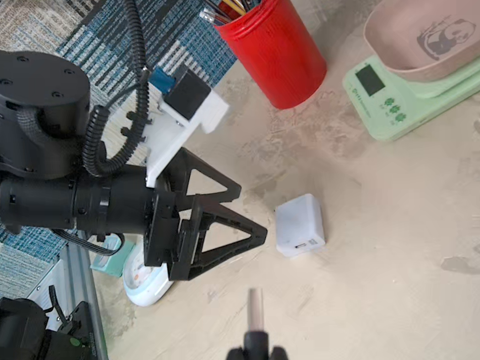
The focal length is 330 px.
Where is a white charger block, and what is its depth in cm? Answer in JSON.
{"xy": [301, 235], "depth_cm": 36.0}
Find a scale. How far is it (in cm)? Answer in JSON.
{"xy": [396, 103], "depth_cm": 38.0}
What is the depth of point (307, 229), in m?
0.358
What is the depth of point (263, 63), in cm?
47.0
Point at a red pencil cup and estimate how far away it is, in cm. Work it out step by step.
Pixel: (267, 37)
Edges: (251, 9), (313, 92)
Apparent span = √((313 − 251)² + (92 − 9)²) = 104 px
Actual span ≈ 14.7 cm
Distance = focal length × actual span ÷ apparent span = 330 × 14.7 ÷ 104 = 46.6 cm
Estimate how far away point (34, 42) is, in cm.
59.6
